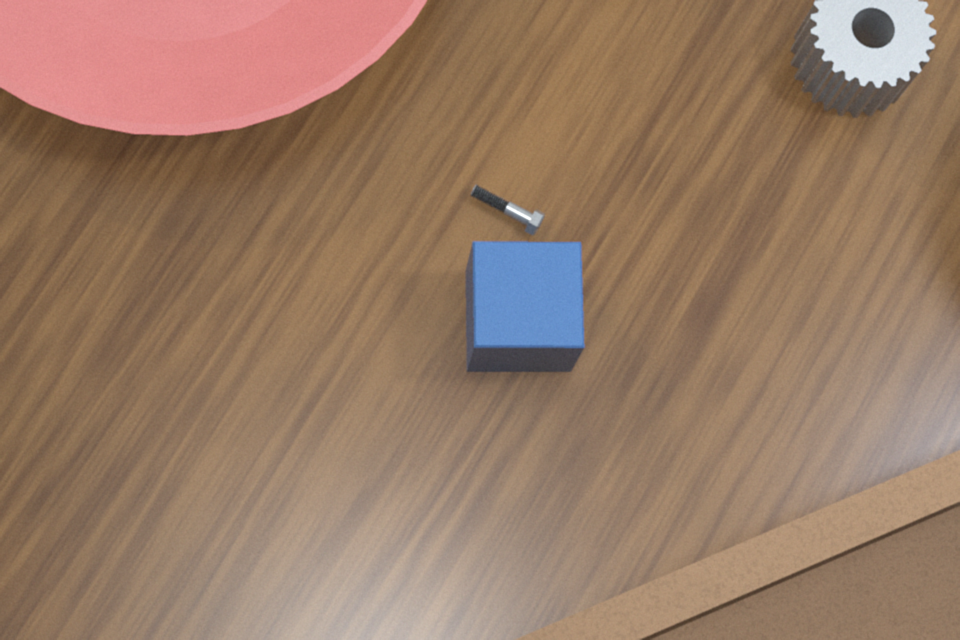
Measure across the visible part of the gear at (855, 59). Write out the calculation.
Real span ≈ 3.8 cm
Opposite edges: (793, 59), (929, 59)
Span in pixels = 929 − 793 = 136 px
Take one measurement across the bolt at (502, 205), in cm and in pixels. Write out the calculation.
Real span ≈ 2.1 cm
Opposite edges: (472, 191), (539, 224)
Span in pixels = √((539 − 472)² + (224 − 191)²) = 75 px
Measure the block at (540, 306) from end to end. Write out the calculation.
Real span ≈ 3.0 cm
Opposite edges: (466, 306), (582, 306)
Span in pixels = 582 − 466 = 116 px
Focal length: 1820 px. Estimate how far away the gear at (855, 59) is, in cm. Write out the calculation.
Depth = focal length × real span / span in pixels = 1820 × 3.8 / 136 = 50.9 cm
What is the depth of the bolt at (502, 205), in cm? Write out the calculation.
Depth = focal length × real span / span in pixels = 1820 × 2.1 / 75 = 51.0 cm
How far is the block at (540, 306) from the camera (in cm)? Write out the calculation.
Depth = focal length × real span / span in pixels = 1820 × 3.0 / 116 = 47.1 cm
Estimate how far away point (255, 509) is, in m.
0.476
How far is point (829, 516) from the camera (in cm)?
41.1
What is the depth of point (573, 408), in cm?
49.0
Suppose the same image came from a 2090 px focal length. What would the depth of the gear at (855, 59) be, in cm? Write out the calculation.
Depth = focal length × real span / span in pixels = 2090 × 3.8 / 136 = 58.4 cm
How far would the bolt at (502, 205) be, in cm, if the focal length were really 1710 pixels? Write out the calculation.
Depth = focal length × real span / span in pixels = 1710 × 2.1 / 75 = 47.9 cm
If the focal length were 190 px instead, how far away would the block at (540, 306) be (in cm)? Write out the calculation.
Depth = focal length × real span / span in pixels = 190 × 3.0 / 116 = 4.9 cm
